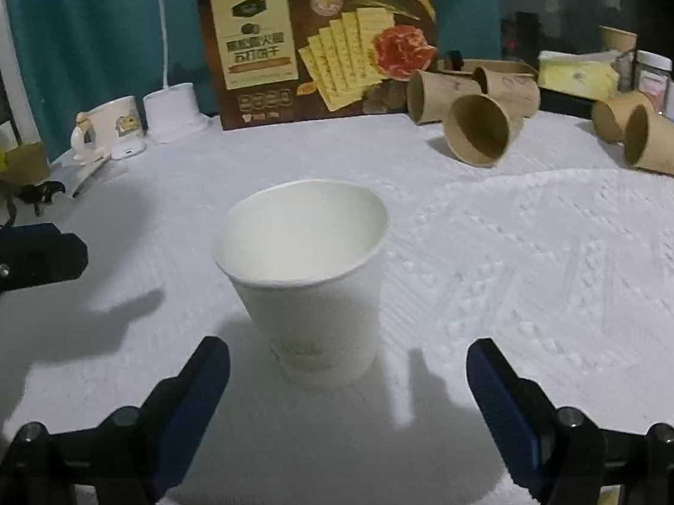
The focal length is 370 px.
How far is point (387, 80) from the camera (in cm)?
48.6
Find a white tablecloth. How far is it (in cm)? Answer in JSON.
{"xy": [551, 259], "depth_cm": 22.8}
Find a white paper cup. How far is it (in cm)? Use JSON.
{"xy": [307, 280], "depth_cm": 12.0}
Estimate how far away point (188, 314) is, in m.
0.225
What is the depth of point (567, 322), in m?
0.184
